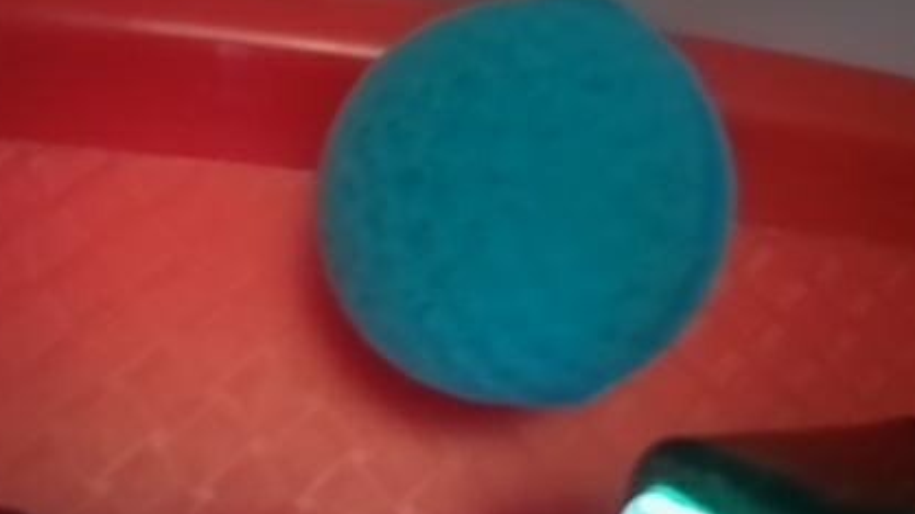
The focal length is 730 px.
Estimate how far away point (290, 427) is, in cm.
8.4
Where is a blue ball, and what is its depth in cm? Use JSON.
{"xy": [528, 197], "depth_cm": 5.8}
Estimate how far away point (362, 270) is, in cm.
6.5
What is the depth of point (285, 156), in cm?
9.2
